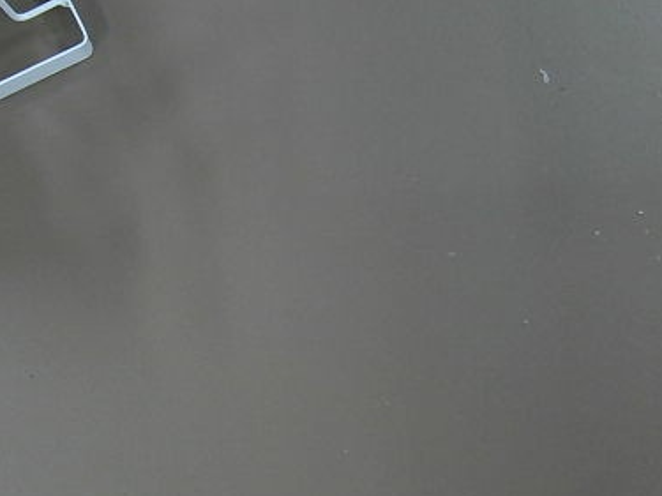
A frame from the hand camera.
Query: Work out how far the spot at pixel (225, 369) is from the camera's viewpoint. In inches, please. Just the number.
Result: 15.5
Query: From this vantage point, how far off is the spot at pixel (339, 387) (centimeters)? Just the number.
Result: 39.6
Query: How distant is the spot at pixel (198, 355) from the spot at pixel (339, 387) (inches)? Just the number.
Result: 2.8
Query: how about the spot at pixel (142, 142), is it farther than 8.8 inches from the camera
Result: yep
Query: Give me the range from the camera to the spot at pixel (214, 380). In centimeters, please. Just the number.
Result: 39.2
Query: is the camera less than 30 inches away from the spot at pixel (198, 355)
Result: yep
